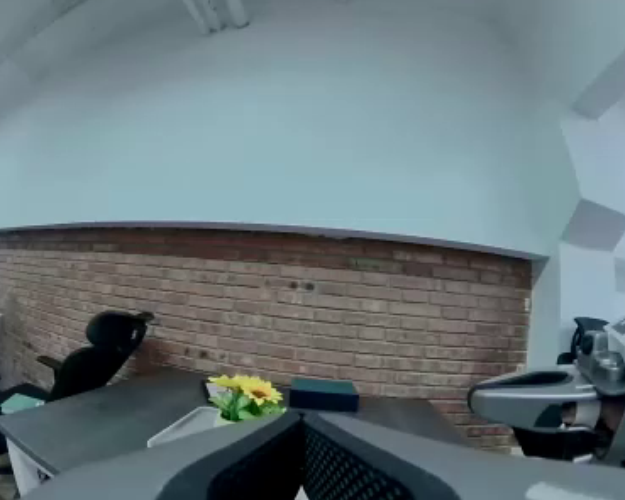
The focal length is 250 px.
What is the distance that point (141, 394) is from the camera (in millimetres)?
646

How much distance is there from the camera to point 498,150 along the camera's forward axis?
104.6 centimetres

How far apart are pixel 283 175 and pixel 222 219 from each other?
1.015 feet

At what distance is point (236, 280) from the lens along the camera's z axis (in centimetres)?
109.8

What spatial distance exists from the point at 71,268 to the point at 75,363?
933 mm

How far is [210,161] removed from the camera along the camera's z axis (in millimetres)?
1097

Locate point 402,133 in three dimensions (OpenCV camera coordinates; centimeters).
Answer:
(39.2, -52.2, 108.1)

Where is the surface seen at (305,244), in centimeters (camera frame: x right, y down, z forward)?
(-2.9, -2.3, 111.7)

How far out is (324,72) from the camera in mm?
1189

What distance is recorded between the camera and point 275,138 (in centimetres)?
110.4

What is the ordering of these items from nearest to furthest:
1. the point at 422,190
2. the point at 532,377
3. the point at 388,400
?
the point at 532,377
the point at 388,400
the point at 422,190

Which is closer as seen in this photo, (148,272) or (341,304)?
(341,304)

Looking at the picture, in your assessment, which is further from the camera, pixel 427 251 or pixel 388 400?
pixel 427 251

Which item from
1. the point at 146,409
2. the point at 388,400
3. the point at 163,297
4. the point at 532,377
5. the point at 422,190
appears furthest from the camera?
the point at 163,297

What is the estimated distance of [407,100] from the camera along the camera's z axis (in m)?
1.125

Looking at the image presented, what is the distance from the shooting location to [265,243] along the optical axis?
113.0 centimetres

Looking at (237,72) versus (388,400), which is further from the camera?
(237,72)

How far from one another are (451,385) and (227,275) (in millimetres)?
1104

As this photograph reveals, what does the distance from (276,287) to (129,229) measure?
878mm

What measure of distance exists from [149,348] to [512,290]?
5.732 feet

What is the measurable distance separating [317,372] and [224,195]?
33.12 inches

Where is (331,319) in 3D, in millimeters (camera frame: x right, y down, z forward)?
(79, 288, 1034)

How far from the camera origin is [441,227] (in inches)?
38.17
